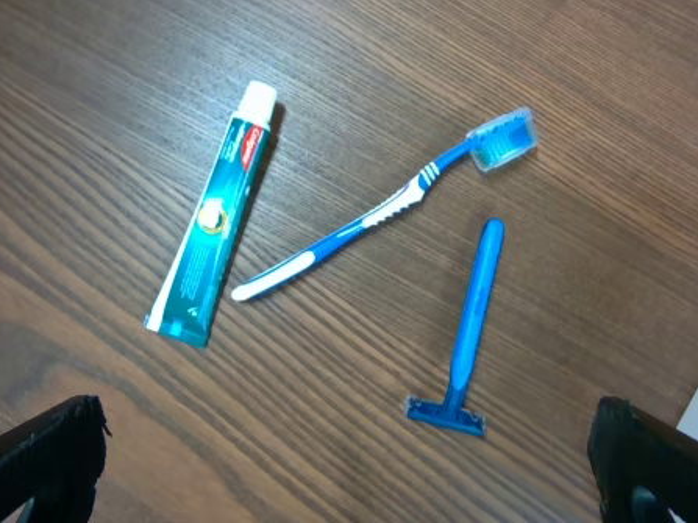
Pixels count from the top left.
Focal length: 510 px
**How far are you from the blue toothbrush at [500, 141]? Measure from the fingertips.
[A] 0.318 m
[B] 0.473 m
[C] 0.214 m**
[C] 0.214 m

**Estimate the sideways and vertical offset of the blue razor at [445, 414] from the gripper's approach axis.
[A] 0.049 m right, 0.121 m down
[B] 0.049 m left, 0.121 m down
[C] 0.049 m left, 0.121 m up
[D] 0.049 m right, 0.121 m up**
[A] 0.049 m right, 0.121 m down

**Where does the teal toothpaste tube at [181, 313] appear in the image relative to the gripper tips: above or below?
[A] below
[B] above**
[B] above

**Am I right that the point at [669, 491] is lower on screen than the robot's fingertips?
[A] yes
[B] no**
[A] yes

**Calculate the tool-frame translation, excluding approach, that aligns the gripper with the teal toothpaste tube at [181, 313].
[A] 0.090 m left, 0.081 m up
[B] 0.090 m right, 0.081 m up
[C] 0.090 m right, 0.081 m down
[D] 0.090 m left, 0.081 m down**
[D] 0.090 m left, 0.081 m down

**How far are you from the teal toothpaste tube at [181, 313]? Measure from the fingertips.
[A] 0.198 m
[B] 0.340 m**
[A] 0.198 m

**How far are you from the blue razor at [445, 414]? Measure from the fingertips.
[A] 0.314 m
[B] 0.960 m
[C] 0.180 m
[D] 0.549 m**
[C] 0.180 m

